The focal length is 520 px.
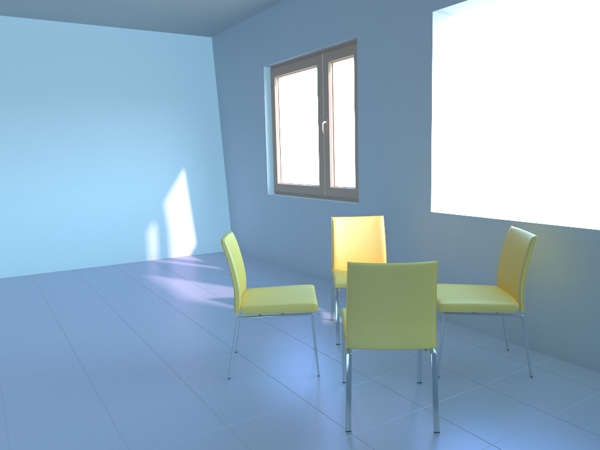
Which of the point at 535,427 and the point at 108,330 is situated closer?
the point at 535,427

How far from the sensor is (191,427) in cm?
216

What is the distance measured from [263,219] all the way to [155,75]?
6.66 feet

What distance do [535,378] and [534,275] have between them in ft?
1.88

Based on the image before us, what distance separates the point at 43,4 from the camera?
465 cm

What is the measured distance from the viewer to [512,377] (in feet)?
8.39

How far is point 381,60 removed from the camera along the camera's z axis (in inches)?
145

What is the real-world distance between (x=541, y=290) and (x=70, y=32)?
4984mm

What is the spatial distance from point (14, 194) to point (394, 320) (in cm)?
435

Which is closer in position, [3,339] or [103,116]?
[3,339]

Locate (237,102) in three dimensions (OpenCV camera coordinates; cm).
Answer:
(-68, -134, 570)

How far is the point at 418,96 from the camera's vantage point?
3426 millimetres

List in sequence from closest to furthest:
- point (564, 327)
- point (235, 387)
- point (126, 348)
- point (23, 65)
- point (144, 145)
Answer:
1. point (235, 387)
2. point (564, 327)
3. point (126, 348)
4. point (23, 65)
5. point (144, 145)

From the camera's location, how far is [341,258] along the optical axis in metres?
3.37

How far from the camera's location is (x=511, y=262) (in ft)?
8.76

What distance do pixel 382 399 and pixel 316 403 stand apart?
30cm

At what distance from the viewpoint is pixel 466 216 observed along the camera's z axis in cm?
319

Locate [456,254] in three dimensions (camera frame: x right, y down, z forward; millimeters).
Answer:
(986, 183, 3282)

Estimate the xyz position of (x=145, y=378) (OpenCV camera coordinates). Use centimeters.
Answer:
(-79, 78, 266)

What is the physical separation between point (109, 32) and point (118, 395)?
432 cm

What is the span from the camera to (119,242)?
5.52 m

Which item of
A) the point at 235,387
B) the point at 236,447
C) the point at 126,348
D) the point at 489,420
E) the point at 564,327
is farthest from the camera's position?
the point at 126,348

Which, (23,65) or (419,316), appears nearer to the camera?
(419,316)
